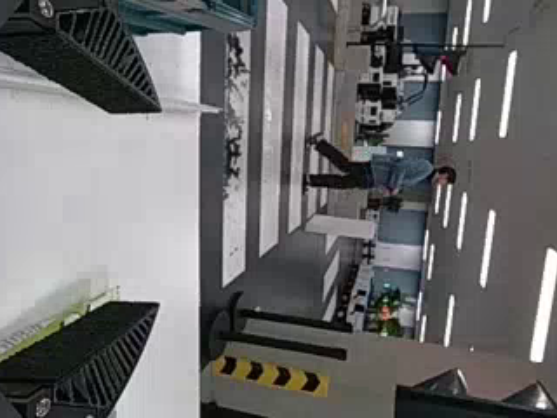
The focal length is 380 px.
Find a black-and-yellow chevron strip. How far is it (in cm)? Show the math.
Location: (275, 377)
Opposite edges: (215, 364), (328, 387)
Apparent size = sqrt((328 - 215)^2 + (387 - 364)^2) = 115 px
True size: about 76.2 cm
Distance = focal length * true size / apparent size = 380 * 76.2 / 115 = 251.8 cm
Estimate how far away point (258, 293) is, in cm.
340.6
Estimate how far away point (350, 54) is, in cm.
630.1
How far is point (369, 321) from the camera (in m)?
10.451
